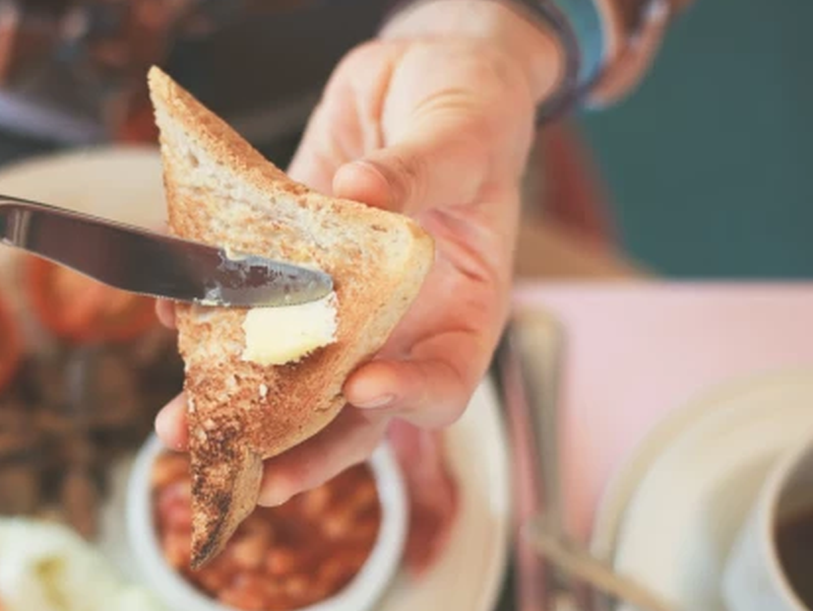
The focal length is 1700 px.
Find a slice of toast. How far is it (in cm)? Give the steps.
Pixel: (217, 338)
Edge pixels: (205, 562), (268, 164)
Apparent span = √((268 - 205)² + (562 - 164)²) = 403 px
Actual span ≈ 11.2 cm
Distance from the camera = focal length · actual span / apparent span = 1700 · 11.2 / 403 = 47.2 cm
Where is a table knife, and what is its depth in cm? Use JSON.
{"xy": [152, 257], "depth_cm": 47.1}
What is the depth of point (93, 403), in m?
0.619
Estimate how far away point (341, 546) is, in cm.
57.9
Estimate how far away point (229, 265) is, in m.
0.473
